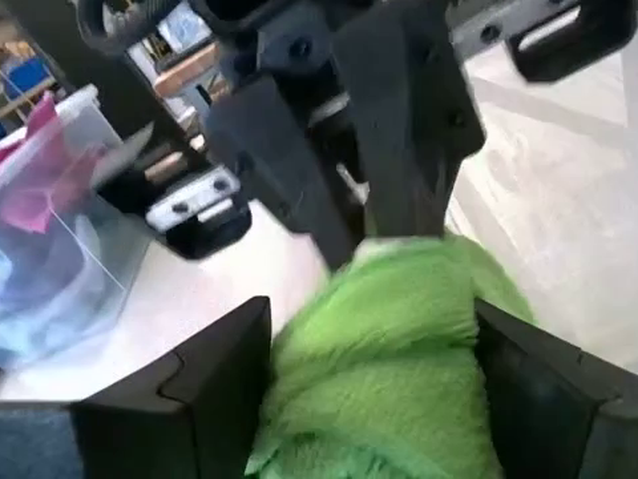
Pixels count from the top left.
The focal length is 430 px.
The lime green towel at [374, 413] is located 36 mm from the end effector's fingertips.
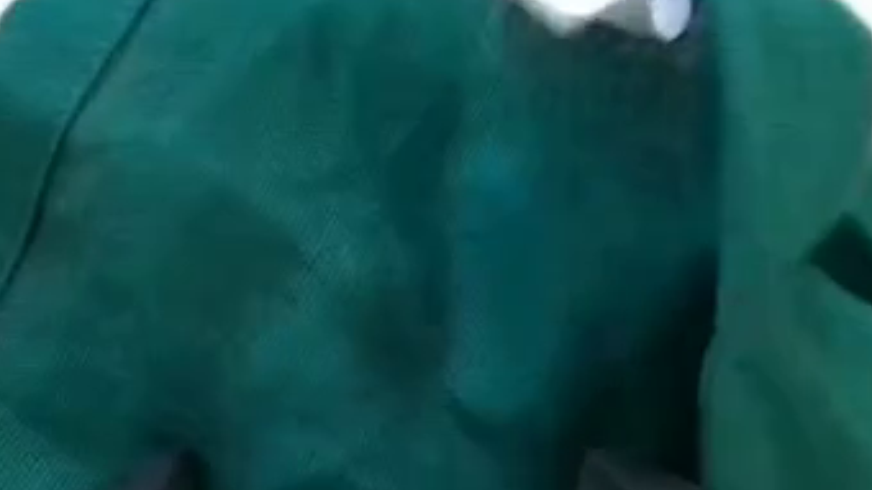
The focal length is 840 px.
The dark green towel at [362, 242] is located 32 mm from the end effector's fingertips.
